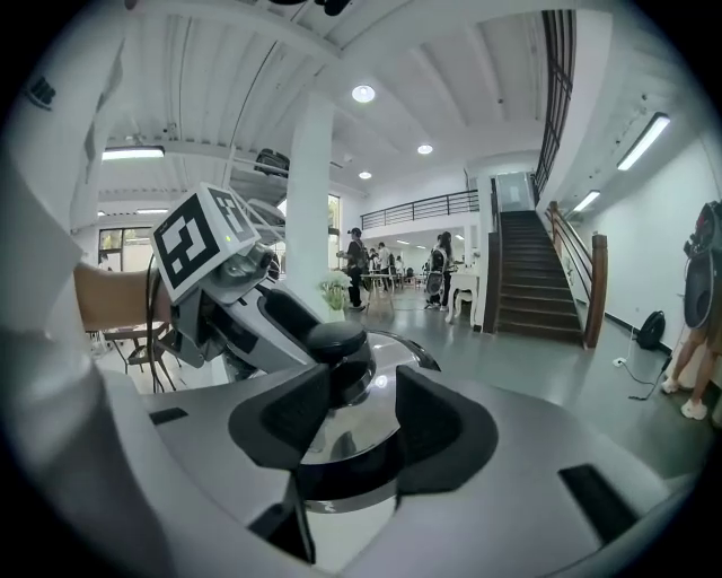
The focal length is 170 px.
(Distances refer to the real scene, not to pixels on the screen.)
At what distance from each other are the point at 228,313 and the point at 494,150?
791.0 cm

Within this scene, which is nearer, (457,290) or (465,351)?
(465,351)

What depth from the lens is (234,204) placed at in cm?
13.6

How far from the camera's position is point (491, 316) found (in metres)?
1.87

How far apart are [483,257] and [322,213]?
1.99 metres

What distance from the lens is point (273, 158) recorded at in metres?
1.08

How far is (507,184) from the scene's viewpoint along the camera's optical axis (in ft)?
15.98

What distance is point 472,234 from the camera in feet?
17.31

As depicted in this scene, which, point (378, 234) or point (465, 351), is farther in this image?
point (378, 234)

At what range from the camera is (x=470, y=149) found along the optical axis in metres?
4.68

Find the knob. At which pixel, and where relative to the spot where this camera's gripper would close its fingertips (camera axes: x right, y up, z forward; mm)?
(337, 346), offset (-16, -4, 43)

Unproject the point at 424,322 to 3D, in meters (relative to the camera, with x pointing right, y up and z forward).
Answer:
(0.978, -0.621, 2.596)

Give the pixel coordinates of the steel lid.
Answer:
[362,384]

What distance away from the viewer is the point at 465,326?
222.9 cm

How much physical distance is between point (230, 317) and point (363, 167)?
8.48 metres

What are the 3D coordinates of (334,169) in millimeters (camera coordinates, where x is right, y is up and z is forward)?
(-1256, 4953, 6620)

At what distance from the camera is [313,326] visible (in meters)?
0.20

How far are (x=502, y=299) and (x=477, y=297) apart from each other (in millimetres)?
545

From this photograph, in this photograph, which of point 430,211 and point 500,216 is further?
point 430,211
